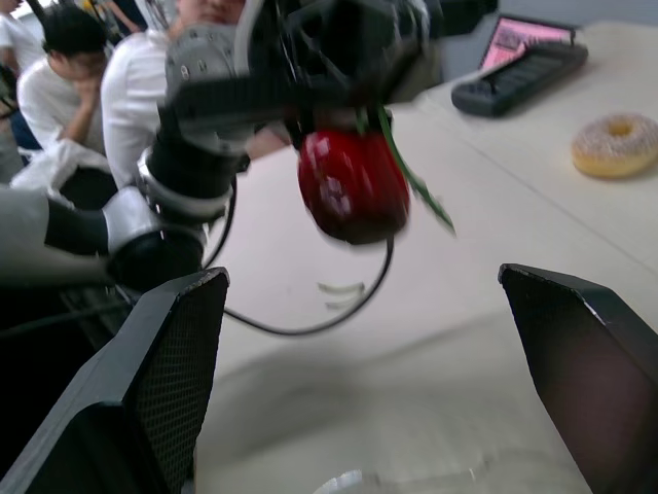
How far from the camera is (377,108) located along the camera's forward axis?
4.59 inches

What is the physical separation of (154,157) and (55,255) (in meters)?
0.095

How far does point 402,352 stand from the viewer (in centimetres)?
32.4

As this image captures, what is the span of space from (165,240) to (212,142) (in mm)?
78

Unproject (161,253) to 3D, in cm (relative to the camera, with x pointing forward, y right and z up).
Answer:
(27.8, -11.8, -0.4)

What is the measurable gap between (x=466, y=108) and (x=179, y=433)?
62.7 centimetres

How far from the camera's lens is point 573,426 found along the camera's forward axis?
0.238 ft

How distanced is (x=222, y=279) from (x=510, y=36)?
1079 mm

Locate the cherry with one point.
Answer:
(353, 186)

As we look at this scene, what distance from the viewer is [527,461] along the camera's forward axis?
238 millimetres

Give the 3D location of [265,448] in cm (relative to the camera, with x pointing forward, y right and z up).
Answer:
(30.0, -5.0, -15.1)

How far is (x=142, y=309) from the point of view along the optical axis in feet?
0.232

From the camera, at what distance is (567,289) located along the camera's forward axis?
7.5 centimetres

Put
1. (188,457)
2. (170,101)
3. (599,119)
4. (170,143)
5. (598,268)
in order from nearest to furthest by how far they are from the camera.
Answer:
(188,457) < (170,101) < (170,143) < (598,268) < (599,119)

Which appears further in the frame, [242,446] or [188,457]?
[242,446]

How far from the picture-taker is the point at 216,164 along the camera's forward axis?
0.264 metres

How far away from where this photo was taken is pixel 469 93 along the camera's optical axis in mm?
587

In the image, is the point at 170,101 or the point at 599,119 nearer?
the point at 170,101
